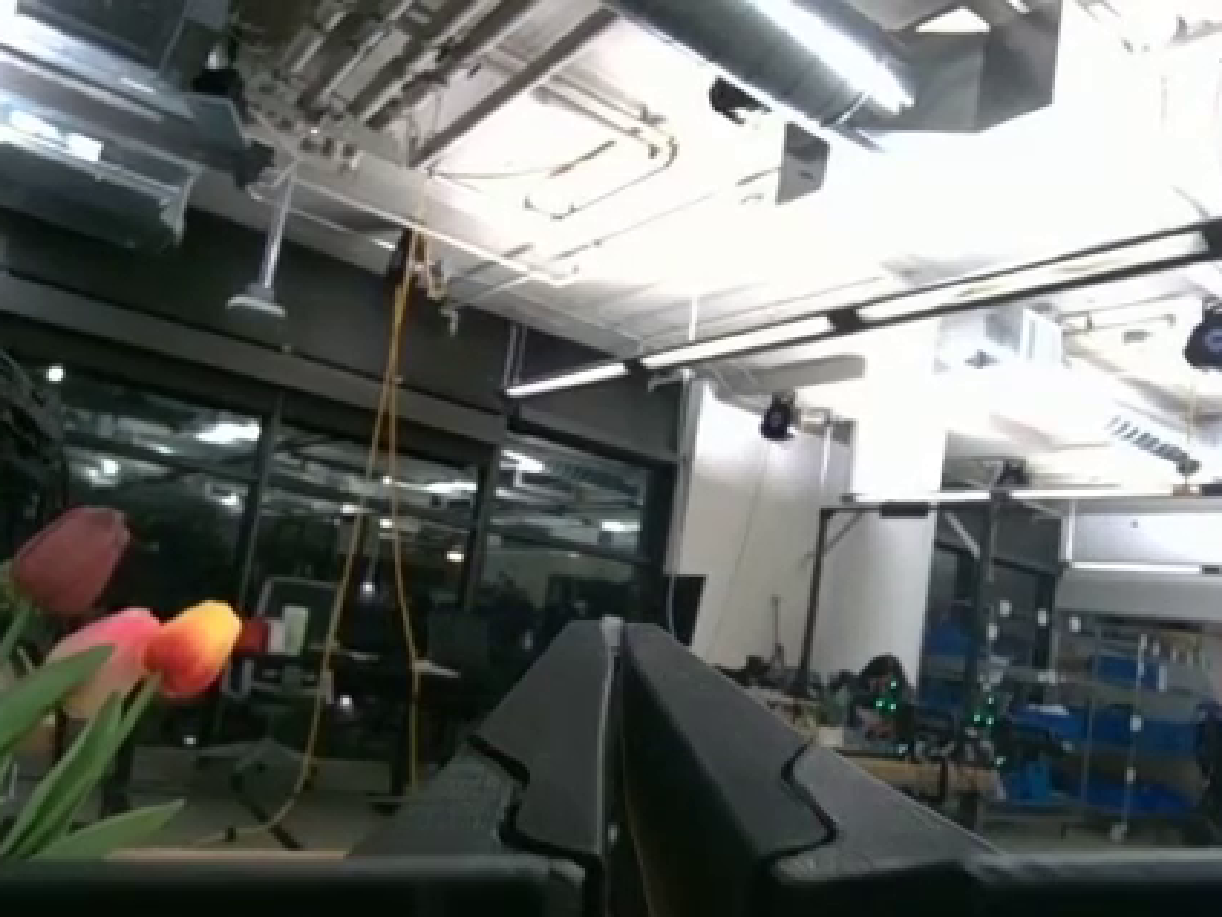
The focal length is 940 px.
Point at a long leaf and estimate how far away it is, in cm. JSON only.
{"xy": [110, 834], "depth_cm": 33.9}
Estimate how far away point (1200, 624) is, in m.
4.734
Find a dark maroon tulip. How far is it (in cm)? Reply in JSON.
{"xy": [67, 560], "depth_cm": 37.8}
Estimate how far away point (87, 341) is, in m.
4.477
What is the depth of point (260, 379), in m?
4.719
